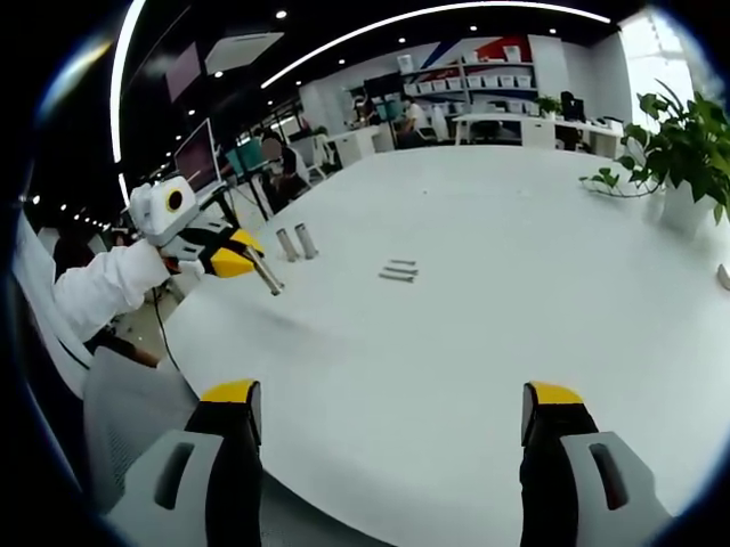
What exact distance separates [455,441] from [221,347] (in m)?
0.338

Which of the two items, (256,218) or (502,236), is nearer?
(502,236)

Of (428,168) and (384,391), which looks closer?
(384,391)

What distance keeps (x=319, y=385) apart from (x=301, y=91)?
6.729 meters

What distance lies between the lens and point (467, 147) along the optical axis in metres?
0.867

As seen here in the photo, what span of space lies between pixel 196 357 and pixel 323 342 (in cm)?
24.0

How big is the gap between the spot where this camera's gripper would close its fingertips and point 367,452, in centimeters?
9.1

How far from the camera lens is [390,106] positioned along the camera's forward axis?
3286mm

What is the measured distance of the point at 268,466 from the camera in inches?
6.30

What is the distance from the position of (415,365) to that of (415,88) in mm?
5722

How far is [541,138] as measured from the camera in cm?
187.9

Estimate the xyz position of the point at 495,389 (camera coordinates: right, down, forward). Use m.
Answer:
(0.101, 0.095, 0.178)

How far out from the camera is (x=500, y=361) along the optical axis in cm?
19.6

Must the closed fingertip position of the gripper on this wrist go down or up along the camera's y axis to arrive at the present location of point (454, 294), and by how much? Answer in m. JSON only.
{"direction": "up", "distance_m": 0.044}

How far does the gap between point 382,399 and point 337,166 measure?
12.367ft

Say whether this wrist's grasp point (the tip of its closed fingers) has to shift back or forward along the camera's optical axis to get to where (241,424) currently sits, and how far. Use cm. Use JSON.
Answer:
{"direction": "back", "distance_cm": 7.7}

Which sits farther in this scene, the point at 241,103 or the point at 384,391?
the point at 241,103

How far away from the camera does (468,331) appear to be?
0.765 ft

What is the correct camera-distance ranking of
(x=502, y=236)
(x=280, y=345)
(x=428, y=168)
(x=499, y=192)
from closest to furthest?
(x=280, y=345)
(x=502, y=236)
(x=499, y=192)
(x=428, y=168)

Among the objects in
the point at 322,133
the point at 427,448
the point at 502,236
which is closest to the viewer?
the point at 427,448

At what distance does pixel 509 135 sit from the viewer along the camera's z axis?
3.152m

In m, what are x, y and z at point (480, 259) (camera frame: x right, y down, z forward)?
(0.140, -0.028, 0.313)

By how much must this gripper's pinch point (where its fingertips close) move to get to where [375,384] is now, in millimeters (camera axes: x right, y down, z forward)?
(-7, 37, 88)

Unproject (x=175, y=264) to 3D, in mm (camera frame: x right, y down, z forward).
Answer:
(-243, -17, 212)

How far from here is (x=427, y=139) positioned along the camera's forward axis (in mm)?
3756

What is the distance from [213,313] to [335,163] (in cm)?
354.7

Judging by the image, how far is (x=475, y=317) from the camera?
0.243m
